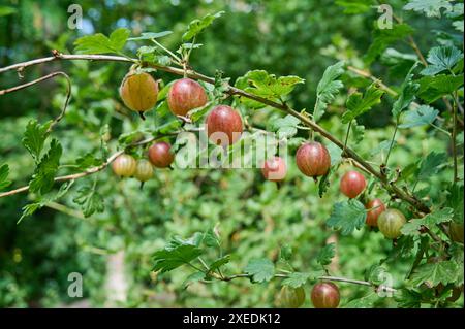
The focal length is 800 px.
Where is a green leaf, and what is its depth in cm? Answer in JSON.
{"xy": [270, 85], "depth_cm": 38.6}
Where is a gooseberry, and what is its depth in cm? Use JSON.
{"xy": [138, 92], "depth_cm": 40.8}
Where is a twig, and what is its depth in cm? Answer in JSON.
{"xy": [320, 277], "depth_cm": 41.1}
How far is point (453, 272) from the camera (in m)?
0.388
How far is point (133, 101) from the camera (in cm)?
41.2
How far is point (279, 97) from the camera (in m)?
0.394
